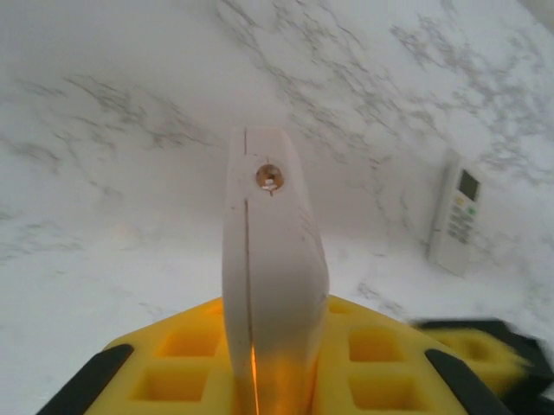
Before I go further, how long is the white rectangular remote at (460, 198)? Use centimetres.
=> 12.8
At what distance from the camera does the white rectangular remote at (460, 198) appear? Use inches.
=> 14.9
